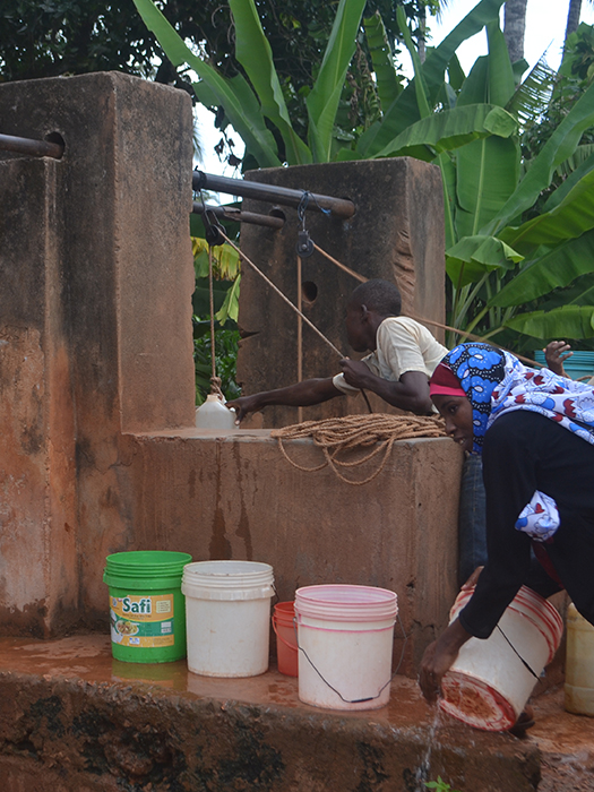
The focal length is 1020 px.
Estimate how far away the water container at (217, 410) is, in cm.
508.2
